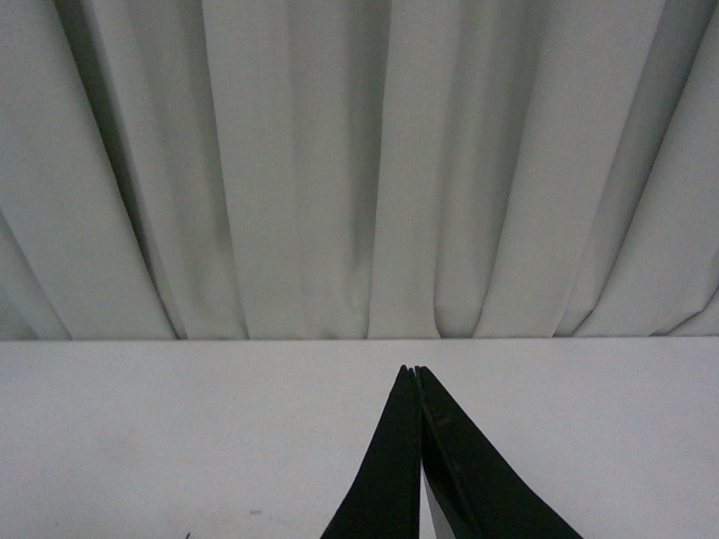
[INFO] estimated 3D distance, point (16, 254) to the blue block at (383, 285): Not visible
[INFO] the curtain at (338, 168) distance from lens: 0.412 metres
